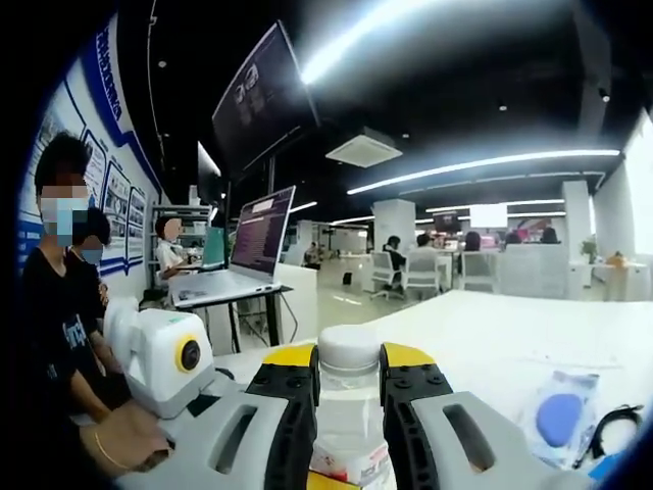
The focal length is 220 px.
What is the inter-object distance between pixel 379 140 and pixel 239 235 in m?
2.900

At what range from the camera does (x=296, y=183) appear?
5.046 metres

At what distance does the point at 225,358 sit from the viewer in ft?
1.164

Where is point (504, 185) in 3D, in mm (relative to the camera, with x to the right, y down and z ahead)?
(3601, -1452, 3878)

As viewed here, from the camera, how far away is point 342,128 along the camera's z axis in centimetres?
287.8

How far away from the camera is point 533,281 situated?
2.936 ft

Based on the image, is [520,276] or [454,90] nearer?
[520,276]

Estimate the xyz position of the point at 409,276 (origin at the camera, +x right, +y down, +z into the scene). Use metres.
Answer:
(0.865, 0.390, 2.941)

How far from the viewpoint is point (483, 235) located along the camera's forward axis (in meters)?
2.776

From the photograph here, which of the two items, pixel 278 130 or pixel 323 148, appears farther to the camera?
pixel 323 148

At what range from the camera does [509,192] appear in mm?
3829

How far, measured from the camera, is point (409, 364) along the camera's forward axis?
0.083 m

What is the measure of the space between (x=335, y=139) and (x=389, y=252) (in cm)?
204.3

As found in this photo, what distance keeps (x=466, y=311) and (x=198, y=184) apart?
1.410 metres

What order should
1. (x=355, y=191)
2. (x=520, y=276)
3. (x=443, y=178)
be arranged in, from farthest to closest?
(x=355, y=191), (x=443, y=178), (x=520, y=276)

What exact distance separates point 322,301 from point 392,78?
3317mm

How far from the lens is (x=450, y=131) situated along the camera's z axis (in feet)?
8.587
